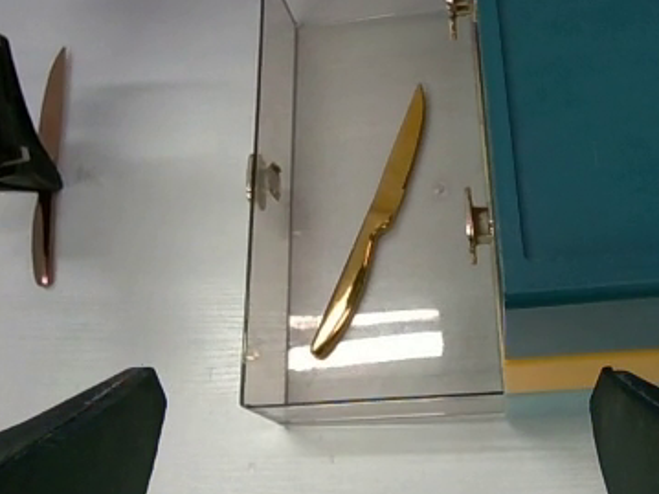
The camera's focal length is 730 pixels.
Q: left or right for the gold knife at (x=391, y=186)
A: right
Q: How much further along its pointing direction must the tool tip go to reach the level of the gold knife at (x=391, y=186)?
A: 12.1 in
